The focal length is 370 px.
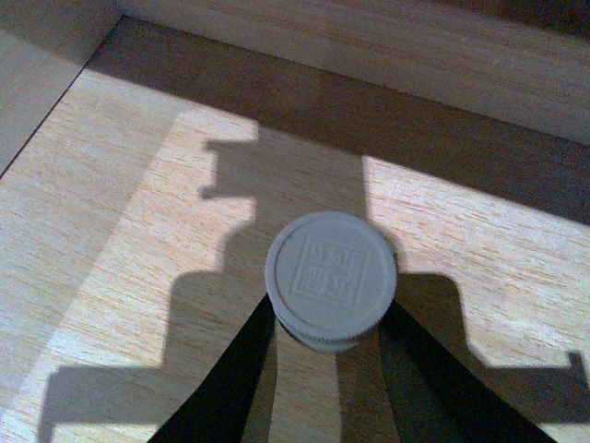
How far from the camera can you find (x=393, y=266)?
8.1 centimetres

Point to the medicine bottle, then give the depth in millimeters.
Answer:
(331, 280), 80 millimeters

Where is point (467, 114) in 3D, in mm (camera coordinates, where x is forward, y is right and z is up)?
(160, 76, 49)

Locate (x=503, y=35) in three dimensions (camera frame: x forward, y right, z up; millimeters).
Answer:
(123, 71, 65)

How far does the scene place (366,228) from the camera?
0.085 m

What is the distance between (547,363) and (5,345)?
186 mm

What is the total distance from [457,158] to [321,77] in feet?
0.232

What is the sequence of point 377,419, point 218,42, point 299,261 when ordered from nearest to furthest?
point 299,261
point 377,419
point 218,42

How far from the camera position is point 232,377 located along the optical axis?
0.069m

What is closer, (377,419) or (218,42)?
(377,419)

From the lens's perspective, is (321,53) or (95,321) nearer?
(95,321)

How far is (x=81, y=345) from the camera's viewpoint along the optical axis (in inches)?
4.99

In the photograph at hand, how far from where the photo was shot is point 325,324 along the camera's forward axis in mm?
77

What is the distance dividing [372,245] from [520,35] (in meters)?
0.097

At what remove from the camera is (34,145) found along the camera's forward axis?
6.15 inches

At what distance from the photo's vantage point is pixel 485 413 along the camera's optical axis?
6.1 cm

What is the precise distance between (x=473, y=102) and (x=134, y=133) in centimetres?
14.6

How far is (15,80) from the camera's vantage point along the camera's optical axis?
0.466ft
